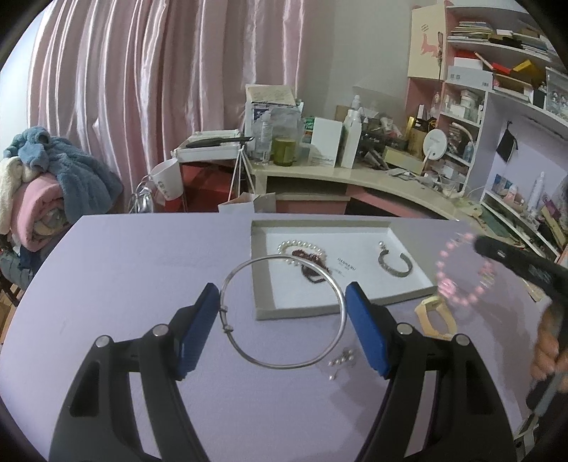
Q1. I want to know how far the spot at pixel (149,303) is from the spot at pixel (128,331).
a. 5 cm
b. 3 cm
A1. a. 5 cm

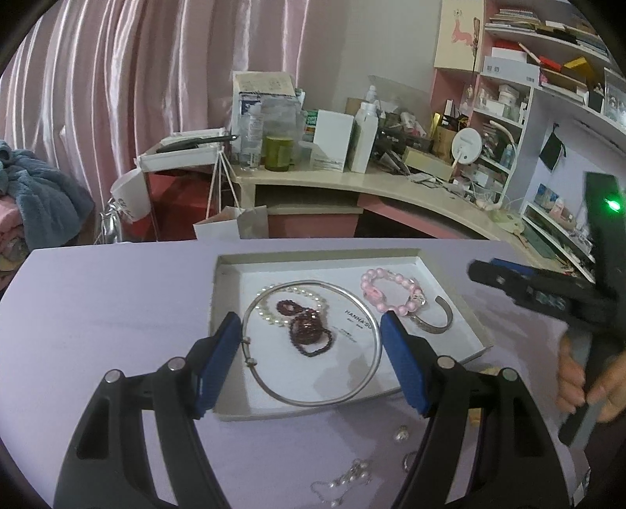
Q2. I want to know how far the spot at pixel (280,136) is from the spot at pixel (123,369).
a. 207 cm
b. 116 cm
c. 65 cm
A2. c. 65 cm

